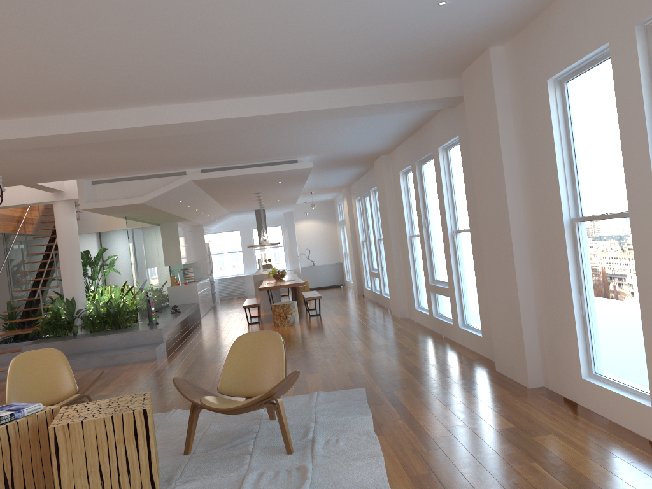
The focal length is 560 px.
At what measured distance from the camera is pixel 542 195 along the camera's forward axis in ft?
14.0

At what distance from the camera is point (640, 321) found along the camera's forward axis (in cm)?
340

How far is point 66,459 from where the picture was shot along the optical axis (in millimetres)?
3201

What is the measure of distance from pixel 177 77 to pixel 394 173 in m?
5.14

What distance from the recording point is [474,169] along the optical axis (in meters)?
5.25

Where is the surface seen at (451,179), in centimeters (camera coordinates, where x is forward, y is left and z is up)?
(661, -147, 76)

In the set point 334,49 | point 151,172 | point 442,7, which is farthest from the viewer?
point 151,172

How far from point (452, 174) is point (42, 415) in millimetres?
4859

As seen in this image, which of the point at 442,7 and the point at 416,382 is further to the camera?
the point at 416,382

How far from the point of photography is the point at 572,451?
3284 mm

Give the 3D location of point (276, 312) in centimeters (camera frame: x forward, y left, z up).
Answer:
(998, 88, -121)

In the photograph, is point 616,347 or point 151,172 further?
point 151,172

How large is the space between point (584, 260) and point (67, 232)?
8.02 metres

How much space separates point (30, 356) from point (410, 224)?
556 cm

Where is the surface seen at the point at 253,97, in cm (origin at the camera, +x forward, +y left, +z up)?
(525, 67, 136)

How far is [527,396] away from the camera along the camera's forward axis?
14.4ft

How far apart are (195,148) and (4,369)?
4263 millimetres

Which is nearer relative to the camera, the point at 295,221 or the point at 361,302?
the point at 361,302

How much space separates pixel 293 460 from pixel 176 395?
8.38 feet

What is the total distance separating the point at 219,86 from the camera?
15.7 feet

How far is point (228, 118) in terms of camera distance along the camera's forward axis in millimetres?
5245

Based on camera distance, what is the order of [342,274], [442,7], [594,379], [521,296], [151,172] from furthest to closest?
[342,274]
[151,172]
[521,296]
[594,379]
[442,7]

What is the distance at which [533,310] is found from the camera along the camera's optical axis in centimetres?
461
